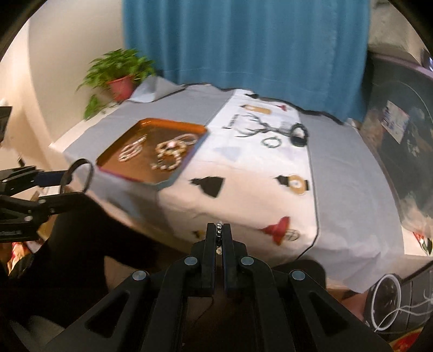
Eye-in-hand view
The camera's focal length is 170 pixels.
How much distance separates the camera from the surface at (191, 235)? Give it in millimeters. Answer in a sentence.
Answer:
From the lens, the surface at (191, 235) is about 399mm away.
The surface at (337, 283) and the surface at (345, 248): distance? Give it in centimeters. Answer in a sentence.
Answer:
The estimated distance from the surface at (345, 248) to the surface at (337, 283) is 14.5cm.
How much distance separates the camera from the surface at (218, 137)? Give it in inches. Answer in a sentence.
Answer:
The distance between the lens and the surface at (218, 137) is 17.8in.
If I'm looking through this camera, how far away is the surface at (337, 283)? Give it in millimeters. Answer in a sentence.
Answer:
The distance between the lens and the surface at (337, 283) is 283mm.
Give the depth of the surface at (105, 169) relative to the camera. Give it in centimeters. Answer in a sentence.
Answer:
The surface at (105, 169) appears at a camera distance of 34.1cm.
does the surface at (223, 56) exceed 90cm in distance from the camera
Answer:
no
